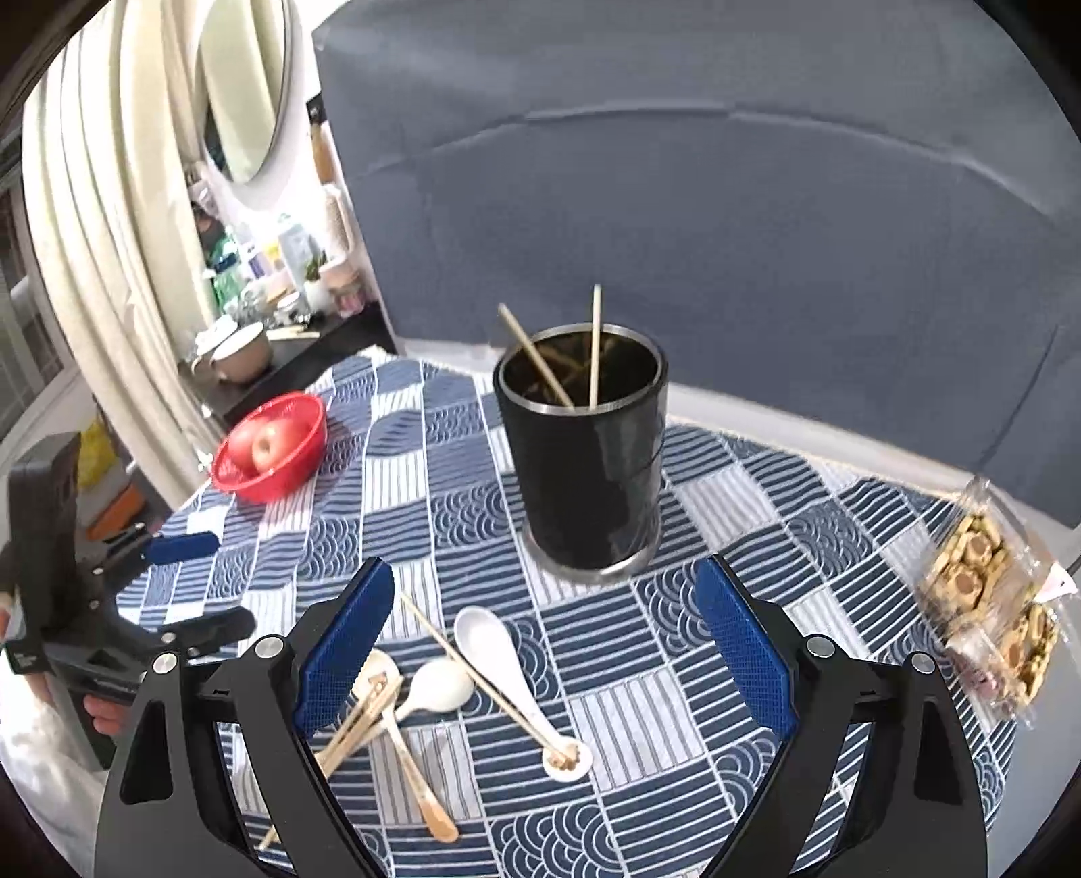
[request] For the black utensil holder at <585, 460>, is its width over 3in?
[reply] Yes.
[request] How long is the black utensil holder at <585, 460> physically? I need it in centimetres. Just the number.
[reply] 19.3
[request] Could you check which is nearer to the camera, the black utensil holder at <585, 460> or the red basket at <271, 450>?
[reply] black utensil holder
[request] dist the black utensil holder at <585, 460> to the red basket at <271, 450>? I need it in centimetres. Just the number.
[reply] 37.0
